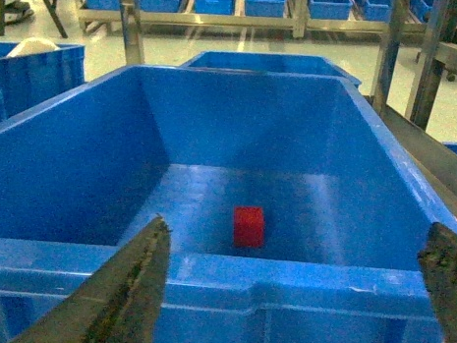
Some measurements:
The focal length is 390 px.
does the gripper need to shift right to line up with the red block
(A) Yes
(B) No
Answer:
(B)
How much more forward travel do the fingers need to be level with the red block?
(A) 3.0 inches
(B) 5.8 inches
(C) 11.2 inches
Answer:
(C)
